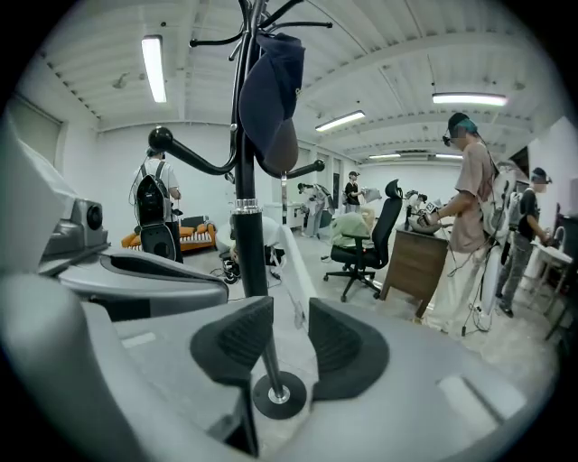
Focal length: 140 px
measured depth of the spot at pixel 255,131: 0.15 meters.
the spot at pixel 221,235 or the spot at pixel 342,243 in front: The spot at pixel 342,243.
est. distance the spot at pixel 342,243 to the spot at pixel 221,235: 2.19 meters.
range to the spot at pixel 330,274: 1.65 meters.
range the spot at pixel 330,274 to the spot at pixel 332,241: 0.43 meters.
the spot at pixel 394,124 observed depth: 2.23 meters.
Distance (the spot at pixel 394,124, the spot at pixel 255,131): 4.02 meters.
